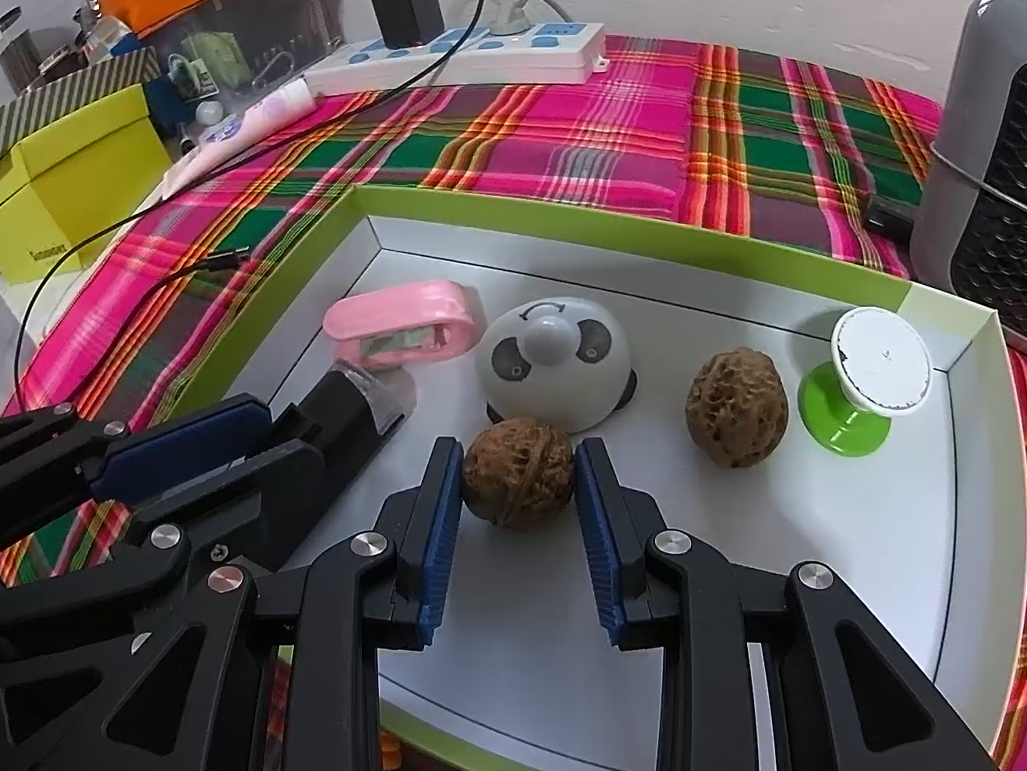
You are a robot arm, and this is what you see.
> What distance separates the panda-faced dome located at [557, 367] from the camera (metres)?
approx. 0.13 metres
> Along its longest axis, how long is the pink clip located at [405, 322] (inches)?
approx. 2 inches
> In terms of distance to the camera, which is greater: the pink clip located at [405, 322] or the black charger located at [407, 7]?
the black charger
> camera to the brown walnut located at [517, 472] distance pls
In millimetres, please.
approx. 106 millimetres
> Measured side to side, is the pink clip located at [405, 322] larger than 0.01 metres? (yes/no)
yes
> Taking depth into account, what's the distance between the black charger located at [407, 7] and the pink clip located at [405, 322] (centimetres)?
approx. 29 centimetres
